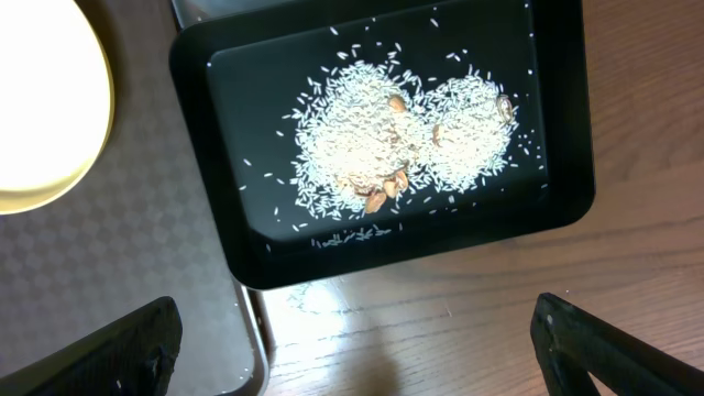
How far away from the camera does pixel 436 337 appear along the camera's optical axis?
320mm

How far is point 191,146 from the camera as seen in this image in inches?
10.87

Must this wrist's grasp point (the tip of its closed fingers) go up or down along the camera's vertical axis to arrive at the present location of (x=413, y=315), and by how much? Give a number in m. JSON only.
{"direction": "down", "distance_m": 0.070}

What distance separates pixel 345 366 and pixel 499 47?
0.977 ft

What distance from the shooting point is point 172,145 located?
0.906 ft

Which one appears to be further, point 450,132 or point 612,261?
point 612,261

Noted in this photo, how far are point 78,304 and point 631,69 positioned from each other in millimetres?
493

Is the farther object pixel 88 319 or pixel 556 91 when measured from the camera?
pixel 88 319

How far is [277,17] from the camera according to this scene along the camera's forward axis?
0.244 m

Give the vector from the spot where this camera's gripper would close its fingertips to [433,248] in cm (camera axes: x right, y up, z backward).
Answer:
(6.7, -0.6, -18.4)

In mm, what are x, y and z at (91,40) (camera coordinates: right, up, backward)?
(-183, 111, -251)

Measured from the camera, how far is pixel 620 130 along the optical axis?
290mm

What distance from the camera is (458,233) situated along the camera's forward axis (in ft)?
0.945

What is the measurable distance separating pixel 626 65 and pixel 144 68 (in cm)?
37.3

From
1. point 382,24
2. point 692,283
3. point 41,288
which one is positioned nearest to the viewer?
point 382,24

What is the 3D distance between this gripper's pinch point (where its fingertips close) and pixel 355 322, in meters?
0.233

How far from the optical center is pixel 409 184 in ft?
0.946

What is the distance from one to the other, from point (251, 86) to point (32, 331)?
11.08 inches

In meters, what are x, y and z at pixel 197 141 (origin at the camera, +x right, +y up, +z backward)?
(-0.109, 0.039, -0.256)

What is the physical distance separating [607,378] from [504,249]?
0.258 metres

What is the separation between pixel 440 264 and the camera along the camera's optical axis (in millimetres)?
307

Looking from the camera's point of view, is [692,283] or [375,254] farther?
[692,283]

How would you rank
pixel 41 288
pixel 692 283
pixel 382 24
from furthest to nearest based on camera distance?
pixel 692 283 → pixel 41 288 → pixel 382 24

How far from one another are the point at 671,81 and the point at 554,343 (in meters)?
0.319

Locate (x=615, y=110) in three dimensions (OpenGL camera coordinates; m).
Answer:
(0.216, 0.069, -0.286)

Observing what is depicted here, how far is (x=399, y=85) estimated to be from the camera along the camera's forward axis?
273 millimetres

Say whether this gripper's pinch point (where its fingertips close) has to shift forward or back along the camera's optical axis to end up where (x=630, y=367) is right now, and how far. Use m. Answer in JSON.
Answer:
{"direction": "back", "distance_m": 0.035}
